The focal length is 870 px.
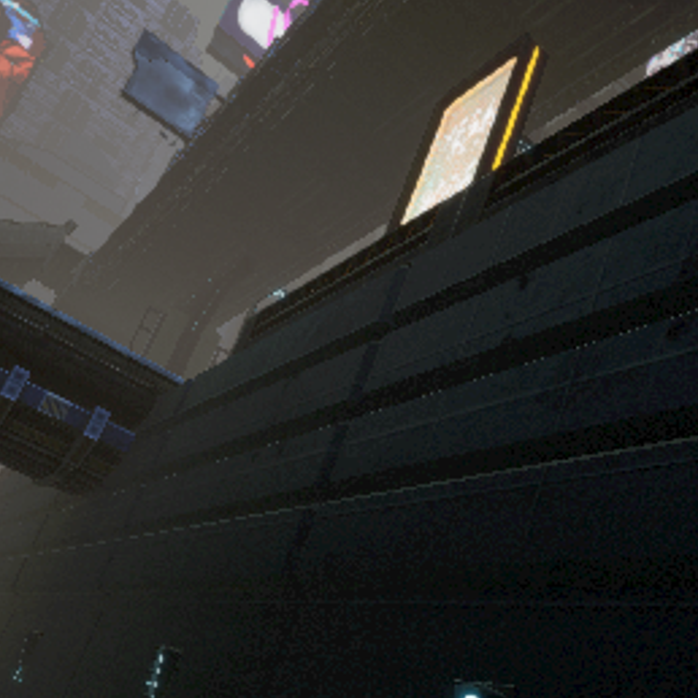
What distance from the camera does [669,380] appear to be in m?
4.92

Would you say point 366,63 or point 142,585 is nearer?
point 142,585

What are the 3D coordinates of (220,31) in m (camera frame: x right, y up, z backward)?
(-7.69, 19.75, -61.47)

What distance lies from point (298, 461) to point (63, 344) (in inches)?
291

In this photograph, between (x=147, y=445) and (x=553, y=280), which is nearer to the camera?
(x=553, y=280)

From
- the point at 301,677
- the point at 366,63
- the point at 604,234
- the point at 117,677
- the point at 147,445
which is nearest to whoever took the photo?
the point at 604,234

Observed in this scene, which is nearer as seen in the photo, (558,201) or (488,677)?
(488,677)

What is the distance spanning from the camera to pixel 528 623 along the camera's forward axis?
16.7 feet

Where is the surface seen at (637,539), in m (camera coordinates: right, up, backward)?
(1.56, -1.03, -4.43)

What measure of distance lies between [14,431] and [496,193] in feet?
30.2

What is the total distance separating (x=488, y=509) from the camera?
5735mm

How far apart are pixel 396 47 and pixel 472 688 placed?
65.5ft

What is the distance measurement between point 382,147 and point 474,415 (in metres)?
20.3

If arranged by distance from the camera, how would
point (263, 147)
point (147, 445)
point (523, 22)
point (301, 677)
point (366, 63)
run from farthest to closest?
1. point (263, 147)
2. point (366, 63)
3. point (523, 22)
4. point (147, 445)
5. point (301, 677)

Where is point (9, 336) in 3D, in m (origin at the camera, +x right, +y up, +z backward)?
(-5.18, 0.06, -14.58)

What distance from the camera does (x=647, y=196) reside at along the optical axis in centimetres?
618

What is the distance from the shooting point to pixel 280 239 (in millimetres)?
32173

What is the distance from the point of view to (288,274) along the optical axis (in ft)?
115

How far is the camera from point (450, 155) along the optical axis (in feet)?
82.4

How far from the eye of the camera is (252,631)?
27.1 ft

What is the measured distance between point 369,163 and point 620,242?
69.4ft

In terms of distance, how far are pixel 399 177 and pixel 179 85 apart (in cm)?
933

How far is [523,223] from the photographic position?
7558mm
